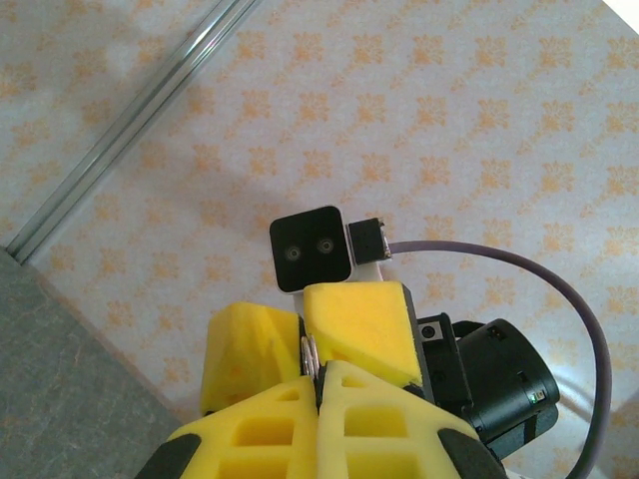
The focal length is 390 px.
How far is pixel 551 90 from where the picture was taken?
1.972 ft

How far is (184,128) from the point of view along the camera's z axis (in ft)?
2.151

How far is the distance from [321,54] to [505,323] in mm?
536

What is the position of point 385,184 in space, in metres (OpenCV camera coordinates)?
(0.116, -0.092, 0.638)

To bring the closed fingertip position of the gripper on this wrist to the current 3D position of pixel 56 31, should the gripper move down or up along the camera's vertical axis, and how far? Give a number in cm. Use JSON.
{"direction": "up", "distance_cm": 26.9}

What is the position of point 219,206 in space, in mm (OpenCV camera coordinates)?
(-161, -58, 663)

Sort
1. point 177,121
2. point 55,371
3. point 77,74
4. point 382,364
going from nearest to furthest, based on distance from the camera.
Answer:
1. point 382,364
2. point 77,74
3. point 55,371
4. point 177,121

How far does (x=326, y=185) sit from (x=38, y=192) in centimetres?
46.3

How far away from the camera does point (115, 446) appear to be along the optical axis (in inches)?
20.64

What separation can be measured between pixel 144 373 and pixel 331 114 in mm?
558

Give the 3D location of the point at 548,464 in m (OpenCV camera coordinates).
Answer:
(0.394, 0.377, 0.654)

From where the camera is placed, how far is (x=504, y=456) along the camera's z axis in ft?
0.784

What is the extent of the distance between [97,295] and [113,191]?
0.189 meters

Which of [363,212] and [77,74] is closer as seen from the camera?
[77,74]

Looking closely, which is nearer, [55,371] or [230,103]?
[55,371]

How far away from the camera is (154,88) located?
62.5cm

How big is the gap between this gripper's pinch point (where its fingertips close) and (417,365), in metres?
0.033

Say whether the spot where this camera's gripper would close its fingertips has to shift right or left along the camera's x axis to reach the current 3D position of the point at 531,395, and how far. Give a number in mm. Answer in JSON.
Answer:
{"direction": "right", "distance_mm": 117}

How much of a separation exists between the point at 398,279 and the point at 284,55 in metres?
0.412

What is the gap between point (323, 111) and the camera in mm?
637

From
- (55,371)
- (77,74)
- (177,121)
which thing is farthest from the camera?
(177,121)

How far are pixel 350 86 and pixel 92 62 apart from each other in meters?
0.369

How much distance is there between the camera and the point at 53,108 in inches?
20.31

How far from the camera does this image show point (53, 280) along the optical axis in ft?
2.291

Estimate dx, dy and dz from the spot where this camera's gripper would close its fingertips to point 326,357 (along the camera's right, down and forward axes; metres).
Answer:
(0.002, -0.002, 0.014)

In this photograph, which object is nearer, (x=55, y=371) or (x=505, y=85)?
(x=55, y=371)

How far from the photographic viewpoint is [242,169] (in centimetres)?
65.5
